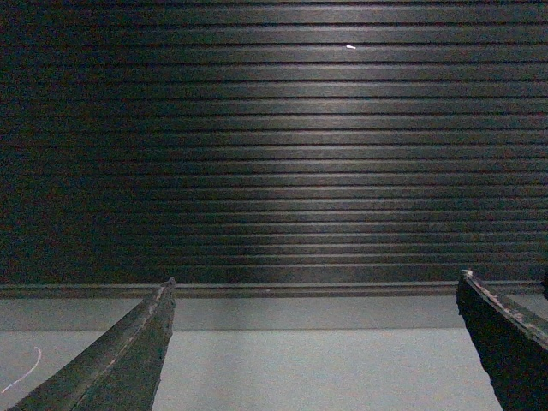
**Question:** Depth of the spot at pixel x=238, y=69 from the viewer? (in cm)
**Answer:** 47.1 centimetres

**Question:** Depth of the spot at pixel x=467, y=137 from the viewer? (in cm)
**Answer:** 51.4 centimetres

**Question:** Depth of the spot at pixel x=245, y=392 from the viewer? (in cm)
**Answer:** 64.7 centimetres

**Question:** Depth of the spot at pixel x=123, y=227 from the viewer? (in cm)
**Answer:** 58.1 centimetres

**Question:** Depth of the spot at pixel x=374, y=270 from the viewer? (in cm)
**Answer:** 62.6 centimetres

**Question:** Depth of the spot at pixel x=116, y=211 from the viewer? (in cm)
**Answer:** 57.1 centimetres

